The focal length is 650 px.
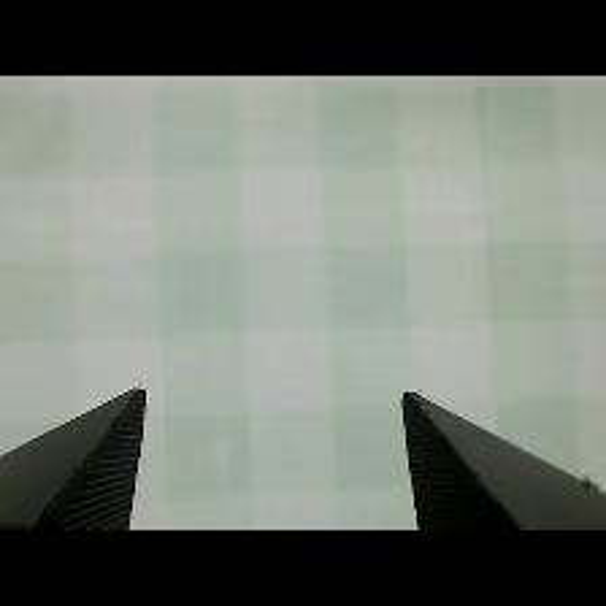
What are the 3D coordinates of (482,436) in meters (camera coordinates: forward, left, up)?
(0.098, -0.030, -0.019)

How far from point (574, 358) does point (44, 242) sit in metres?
0.262

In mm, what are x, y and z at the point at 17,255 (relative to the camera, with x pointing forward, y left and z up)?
(310, 126, 28)

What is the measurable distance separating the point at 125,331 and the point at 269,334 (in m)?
0.068

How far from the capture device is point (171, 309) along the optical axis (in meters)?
0.311

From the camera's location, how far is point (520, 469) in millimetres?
88

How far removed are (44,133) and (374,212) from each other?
16.4cm

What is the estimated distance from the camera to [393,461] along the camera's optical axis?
31.0 cm

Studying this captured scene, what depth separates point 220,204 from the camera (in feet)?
1.034

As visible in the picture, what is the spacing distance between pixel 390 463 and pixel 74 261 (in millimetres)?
180

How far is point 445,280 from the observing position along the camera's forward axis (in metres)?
0.317

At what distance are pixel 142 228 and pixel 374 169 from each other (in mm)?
117

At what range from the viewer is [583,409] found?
1.034ft

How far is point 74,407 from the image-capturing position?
0.307 metres

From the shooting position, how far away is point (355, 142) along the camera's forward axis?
0.320m

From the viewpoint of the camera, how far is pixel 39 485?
0.271 feet

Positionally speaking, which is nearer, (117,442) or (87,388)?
(117,442)

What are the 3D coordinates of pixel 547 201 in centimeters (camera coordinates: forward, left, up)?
(32.2, -13.1, 5.6)

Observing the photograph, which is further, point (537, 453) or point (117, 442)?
point (537, 453)

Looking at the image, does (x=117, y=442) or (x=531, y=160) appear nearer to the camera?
(x=117, y=442)

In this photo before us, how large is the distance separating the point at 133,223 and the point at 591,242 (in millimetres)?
224
